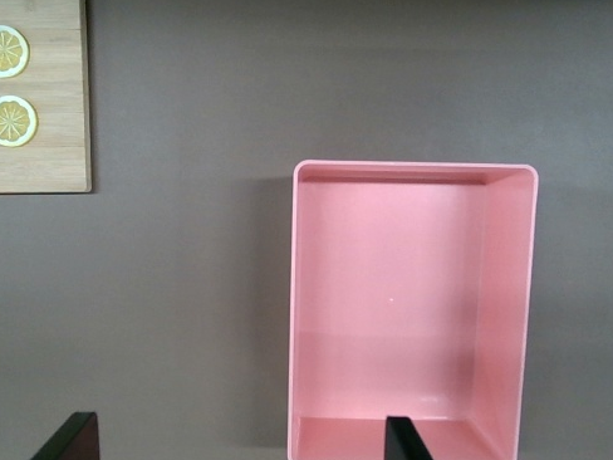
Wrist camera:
I'd like the distance from the camera to the spot at pixel (244,182). Answer in centimetres. Roughly is fine.

58 centimeters.

If you measured straight from the spot at pixel (20,211) to the spot at pixel (136,309) with a ruler, what would you get? Answer in centimetres. Roughly is fine.

18 centimeters.

Depth reading at the spot at pixel (28,448)? Answer in centimetres. Roughly is fine.

59 centimeters.

What distance is the spot at pixel (179,137) from the camera at? Answer in centimetres. Roughly is fine.

57 centimeters.

Find the depth of the spot at pixel (131,209). Answer in centimetres. Roughly is fine.

58 centimeters.

What's the z-distance of the spot at pixel (516,278) from the camera? Answer in centimetres. Roughly is fine.

52 centimeters.

Depth to the spot at pixel (136,309), please. Answer in centimetres. Roughly is fine.

58 centimeters.

Can you tell how far the spot at pixel (20,211) is from the camera? Answer in centimetres. Roughly is fine.

57 centimeters.

